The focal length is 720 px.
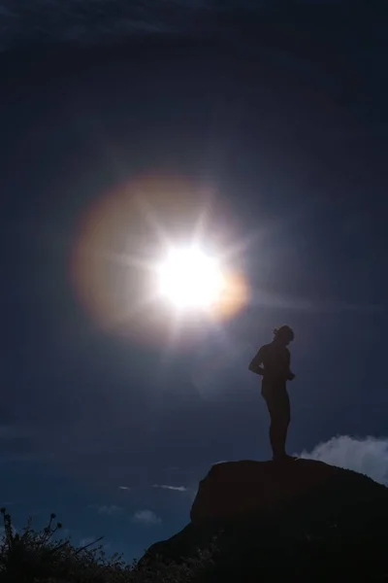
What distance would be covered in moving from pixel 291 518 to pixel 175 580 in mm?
5224

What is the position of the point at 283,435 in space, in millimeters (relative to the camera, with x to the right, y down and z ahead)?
(2639, 4237, 21078)

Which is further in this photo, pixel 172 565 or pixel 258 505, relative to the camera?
pixel 258 505

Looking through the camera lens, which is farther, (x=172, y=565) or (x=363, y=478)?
(x=363, y=478)

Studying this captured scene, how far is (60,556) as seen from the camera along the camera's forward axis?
49.5 ft

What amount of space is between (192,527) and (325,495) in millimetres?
3989

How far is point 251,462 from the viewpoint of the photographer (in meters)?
20.8

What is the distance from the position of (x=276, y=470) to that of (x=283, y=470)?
0.19 m

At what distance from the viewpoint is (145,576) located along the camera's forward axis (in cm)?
1636

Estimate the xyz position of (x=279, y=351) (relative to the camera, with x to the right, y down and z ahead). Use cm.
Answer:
(256, 178, 2141)

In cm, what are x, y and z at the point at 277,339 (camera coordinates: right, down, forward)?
(251, 144, 2147)

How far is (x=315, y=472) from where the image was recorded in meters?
20.2

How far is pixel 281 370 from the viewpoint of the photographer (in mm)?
21375

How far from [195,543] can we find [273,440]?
12.1ft

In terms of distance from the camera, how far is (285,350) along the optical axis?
845 inches

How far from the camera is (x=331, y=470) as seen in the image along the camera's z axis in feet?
67.1

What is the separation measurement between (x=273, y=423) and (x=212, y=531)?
3.59 meters

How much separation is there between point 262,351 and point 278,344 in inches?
21.6

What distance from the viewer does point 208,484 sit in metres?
21.1

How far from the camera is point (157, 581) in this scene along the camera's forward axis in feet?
48.1

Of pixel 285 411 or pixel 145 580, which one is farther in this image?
pixel 285 411
